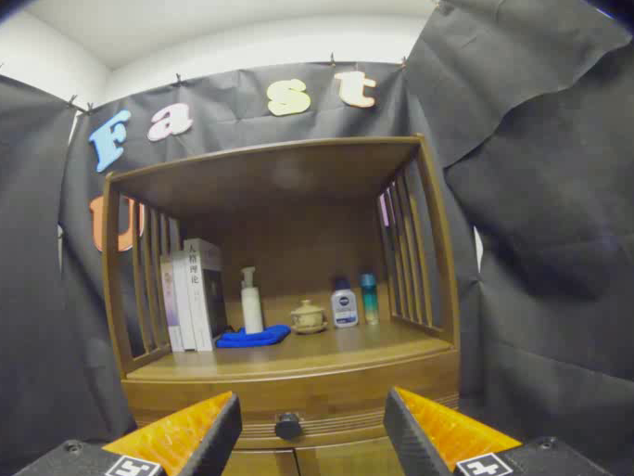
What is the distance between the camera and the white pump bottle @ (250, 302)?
69.3 centimeters
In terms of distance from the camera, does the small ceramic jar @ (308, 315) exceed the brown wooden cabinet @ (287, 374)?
Yes
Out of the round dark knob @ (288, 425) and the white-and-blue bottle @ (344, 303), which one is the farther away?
The white-and-blue bottle
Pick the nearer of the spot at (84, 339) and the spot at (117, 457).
The spot at (117, 457)
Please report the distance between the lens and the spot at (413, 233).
54.7 centimeters
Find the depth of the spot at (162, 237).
62.5 centimeters
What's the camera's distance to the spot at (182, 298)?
57.2 centimeters
